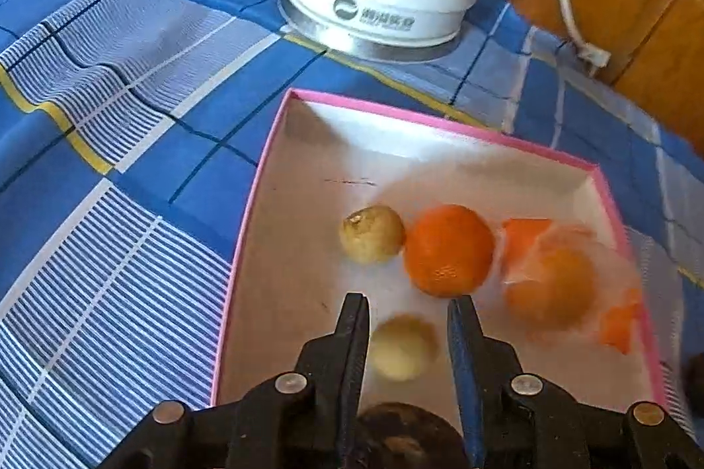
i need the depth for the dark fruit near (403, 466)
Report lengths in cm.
10
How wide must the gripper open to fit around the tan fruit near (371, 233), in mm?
27
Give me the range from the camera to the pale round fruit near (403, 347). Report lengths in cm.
15
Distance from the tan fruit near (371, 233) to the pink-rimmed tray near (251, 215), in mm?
48
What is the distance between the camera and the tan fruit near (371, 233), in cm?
16
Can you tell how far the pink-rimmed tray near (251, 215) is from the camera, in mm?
144
